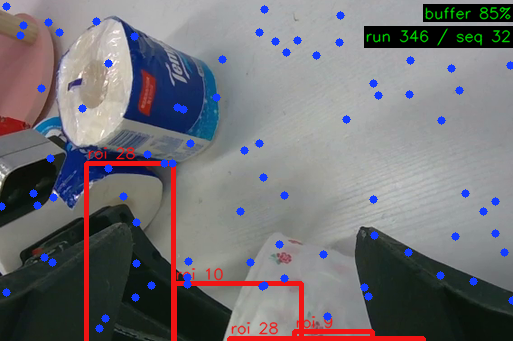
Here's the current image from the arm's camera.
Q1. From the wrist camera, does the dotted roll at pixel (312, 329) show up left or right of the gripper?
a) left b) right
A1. b

